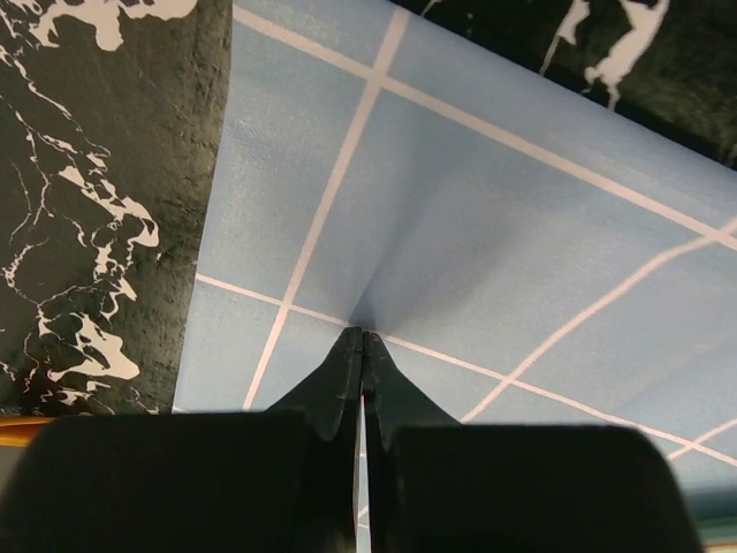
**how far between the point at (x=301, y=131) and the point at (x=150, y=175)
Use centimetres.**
That's roughly 4.6 centimetres.

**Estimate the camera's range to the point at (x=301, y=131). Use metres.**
Approximately 0.106 metres.

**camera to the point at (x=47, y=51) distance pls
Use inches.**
It's 4.0 inches away.

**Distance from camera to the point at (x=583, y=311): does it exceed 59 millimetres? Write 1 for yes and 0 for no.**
1

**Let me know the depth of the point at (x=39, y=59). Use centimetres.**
The point at (x=39, y=59) sits about 10.3 centimetres away.

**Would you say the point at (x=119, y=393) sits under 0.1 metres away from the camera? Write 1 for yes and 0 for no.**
0

